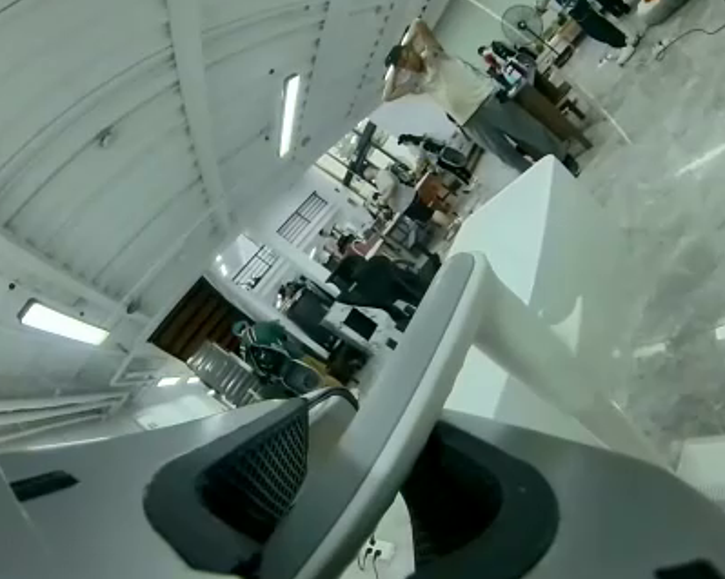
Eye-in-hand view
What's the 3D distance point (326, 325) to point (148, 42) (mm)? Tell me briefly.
The distance from point (326, 325) to point (148, 42) is 3384 mm.
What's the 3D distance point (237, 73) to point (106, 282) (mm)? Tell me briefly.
The distance from point (237, 73) to point (106, 282) is 2484 mm.
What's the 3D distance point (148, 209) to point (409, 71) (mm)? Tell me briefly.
The distance from point (148, 209) to point (409, 71) is 2681 mm.
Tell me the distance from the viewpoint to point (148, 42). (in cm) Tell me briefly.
Point (148, 42) has a depth from the camera of 105.4 cm.
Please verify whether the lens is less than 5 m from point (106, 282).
Yes.
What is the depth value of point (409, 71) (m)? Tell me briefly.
The distance between the lens and point (409, 71) is 1.722 m.
